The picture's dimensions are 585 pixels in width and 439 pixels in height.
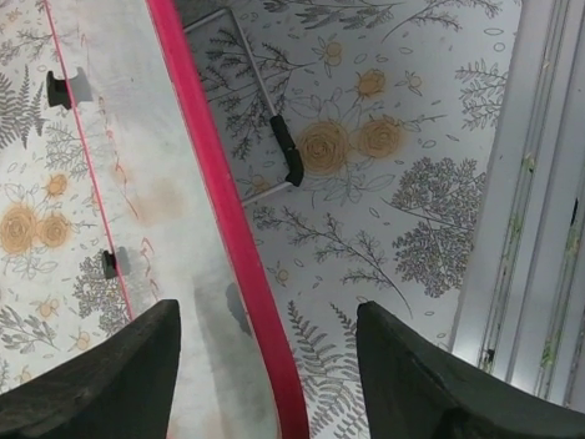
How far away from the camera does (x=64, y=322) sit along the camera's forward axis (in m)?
0.435

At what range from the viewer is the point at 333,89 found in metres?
0.389

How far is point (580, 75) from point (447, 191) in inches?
4.62

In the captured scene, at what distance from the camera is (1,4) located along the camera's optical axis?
1.645 ft

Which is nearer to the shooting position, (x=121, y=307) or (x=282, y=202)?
(x=282, y=202)

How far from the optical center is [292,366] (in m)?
0.107

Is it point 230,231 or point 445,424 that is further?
point 230,231

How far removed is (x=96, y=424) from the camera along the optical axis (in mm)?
78

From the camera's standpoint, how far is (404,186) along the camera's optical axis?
36.4 centimetres

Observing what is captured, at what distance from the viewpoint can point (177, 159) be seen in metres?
0.137

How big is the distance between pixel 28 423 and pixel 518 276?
340 millimetres

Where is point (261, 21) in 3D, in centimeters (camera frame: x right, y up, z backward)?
(-2.4, 14.8, -41.4)

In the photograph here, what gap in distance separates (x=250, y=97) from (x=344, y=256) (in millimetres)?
139

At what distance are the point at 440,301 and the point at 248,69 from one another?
0.218m

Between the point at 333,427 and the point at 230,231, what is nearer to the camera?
the point at 230,231

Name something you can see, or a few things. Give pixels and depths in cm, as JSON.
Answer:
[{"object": "metal rail", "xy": [546, 155], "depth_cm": 35.9}]

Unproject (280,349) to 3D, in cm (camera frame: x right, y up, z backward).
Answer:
(-0.3, -2.6, -10.6)

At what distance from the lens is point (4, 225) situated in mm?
469
